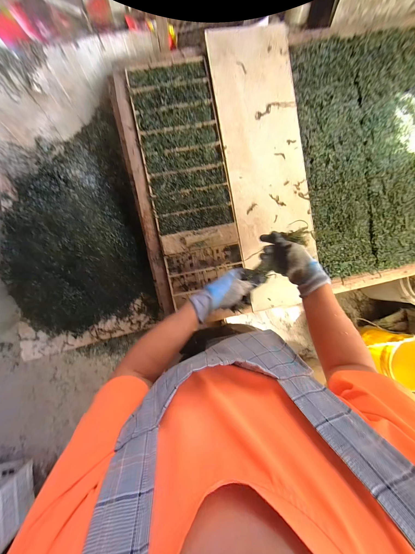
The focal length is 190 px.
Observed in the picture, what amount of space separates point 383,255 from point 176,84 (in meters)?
0.832

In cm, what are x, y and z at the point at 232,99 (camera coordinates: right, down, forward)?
(7.2, -51.0, 53.8)

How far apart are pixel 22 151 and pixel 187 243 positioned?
2.552 feet

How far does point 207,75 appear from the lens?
21.12 inches

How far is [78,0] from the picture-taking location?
51.2cm

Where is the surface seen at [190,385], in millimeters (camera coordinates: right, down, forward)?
(-20, 131, 227)

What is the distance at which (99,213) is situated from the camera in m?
0.610

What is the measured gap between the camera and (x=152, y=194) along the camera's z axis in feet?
1.796

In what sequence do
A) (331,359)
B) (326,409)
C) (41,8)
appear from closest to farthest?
(326,409)
(331,359)
(41,8)

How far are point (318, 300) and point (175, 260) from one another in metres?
0.396

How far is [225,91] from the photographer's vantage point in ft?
1.749

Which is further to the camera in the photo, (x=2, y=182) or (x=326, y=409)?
(x=2, y=182)

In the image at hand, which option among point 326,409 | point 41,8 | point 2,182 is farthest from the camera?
point 2,182

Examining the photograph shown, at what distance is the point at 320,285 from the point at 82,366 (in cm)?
151.9

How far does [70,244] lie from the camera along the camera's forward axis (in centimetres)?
54.0

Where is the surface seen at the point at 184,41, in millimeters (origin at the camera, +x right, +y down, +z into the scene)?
(-82, -832, 662)

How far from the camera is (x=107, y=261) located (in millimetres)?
603

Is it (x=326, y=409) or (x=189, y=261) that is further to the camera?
(x=189, y=261)

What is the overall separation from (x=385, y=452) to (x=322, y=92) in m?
0.827

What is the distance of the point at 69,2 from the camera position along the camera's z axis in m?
0.503

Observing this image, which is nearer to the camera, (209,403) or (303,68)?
(209,403)

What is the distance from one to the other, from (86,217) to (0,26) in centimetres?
50.6

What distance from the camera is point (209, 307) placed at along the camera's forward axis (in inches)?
14.87
